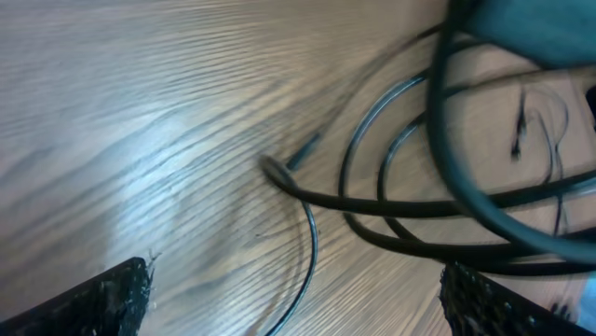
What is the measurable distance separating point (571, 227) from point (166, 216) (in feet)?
2.408

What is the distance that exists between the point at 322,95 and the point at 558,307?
0.569 m

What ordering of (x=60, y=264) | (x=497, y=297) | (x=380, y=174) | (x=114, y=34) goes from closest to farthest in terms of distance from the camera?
(x=497, y=297) → (x=60, y=264) → (x=114, y=34) → (x=380, y=174)

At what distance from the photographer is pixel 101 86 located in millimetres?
204

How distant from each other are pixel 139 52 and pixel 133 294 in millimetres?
192

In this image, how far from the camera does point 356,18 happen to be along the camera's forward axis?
1.123ft

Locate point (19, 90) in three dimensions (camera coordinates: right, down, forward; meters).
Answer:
(-0.169, -0.047, 0.181)

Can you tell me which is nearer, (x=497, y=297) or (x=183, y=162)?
(x=497, y=297)

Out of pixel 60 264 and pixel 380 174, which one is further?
pixel 380 174

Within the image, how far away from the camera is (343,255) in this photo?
0.959 ft

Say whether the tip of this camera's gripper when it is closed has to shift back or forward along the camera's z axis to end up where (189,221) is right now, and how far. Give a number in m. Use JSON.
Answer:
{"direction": "forward", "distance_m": 0.128}

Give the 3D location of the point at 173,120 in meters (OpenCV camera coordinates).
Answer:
(-0.094, -0.036, 0.226)

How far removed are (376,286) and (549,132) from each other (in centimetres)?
53.8

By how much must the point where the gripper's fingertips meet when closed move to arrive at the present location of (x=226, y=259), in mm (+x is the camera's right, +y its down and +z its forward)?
(-55, 36, 138)

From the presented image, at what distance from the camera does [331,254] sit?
286mm

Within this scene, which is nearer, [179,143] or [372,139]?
[179,143]

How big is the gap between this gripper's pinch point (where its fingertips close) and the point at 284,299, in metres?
0.177

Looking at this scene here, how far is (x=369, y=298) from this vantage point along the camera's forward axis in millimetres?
303

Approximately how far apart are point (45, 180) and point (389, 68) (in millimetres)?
343

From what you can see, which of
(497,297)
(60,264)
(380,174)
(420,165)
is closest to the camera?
(497,297)

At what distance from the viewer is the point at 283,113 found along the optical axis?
0.276m

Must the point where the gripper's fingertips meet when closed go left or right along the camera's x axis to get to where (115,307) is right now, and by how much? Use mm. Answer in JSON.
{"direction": "left", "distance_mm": 47}

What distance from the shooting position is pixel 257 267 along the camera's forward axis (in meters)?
0.246

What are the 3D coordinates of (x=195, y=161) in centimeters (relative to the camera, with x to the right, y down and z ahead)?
(-7.9, -0.5, 23.0)

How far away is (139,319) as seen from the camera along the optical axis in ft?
0.295

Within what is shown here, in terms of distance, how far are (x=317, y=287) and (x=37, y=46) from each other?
10.66 inches

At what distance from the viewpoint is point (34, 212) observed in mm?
178
